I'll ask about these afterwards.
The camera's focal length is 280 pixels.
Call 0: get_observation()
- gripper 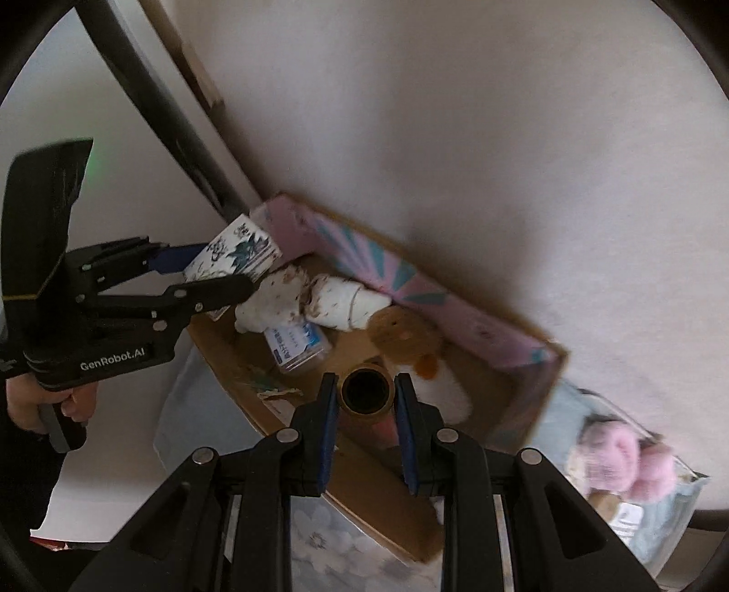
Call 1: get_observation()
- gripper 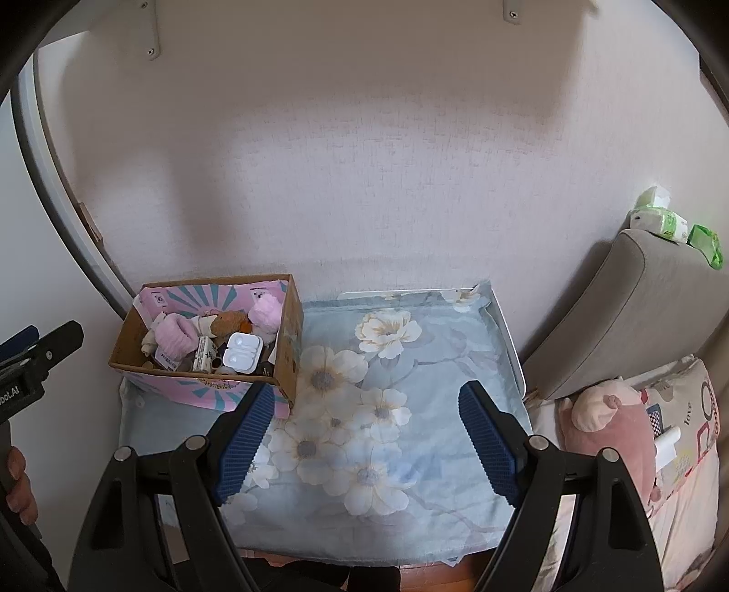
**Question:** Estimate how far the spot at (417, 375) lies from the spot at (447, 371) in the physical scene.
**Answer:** Around 4.8 cm.

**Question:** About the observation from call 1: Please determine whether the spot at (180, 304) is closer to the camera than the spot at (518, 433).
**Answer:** No.

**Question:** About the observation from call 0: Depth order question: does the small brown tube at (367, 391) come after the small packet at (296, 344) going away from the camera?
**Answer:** No.

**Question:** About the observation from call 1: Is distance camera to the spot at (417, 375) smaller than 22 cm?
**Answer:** No.

